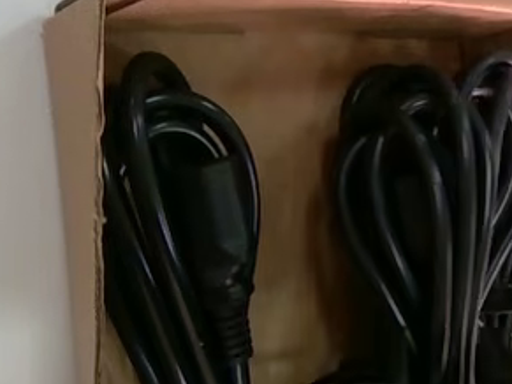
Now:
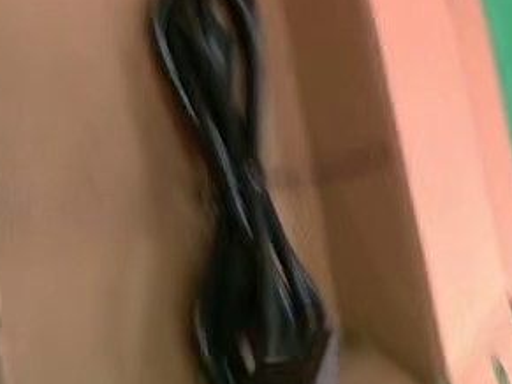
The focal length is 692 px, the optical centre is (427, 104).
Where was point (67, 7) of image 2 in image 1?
out of view
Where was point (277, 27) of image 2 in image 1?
out of view
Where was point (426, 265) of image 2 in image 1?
out of view
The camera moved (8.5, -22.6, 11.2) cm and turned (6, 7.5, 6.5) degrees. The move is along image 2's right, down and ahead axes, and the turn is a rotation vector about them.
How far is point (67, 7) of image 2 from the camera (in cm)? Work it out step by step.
In image 1: out of view, so can't triangulate
Depth ~ 25.5 cm
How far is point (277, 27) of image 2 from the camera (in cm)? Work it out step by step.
In image 1: out of view, so can't triangulate
Depth ~ 34.6 cm
